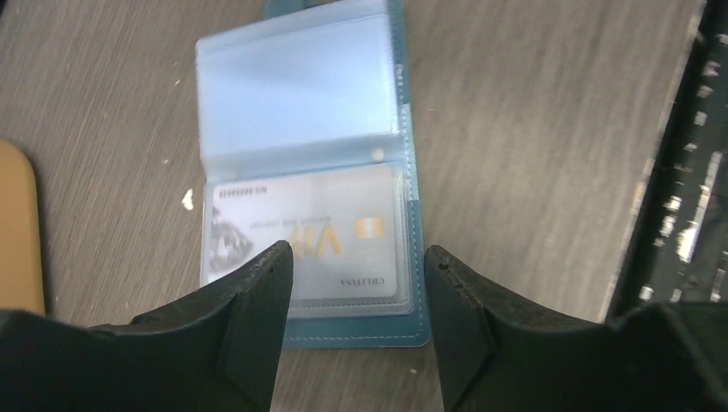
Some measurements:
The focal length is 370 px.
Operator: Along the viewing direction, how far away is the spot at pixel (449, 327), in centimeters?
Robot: ~10.7 cm
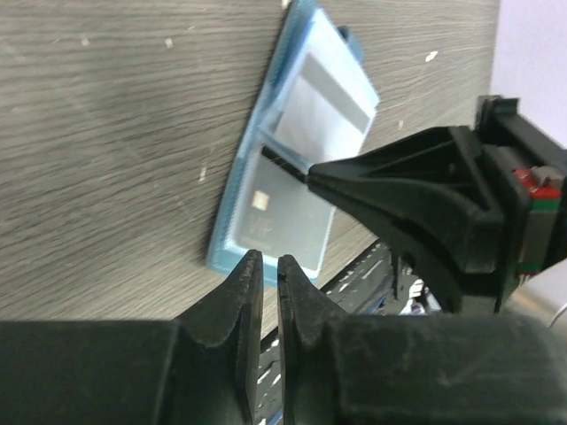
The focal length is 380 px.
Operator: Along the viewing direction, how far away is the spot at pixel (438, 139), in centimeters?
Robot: ~19.7 cm
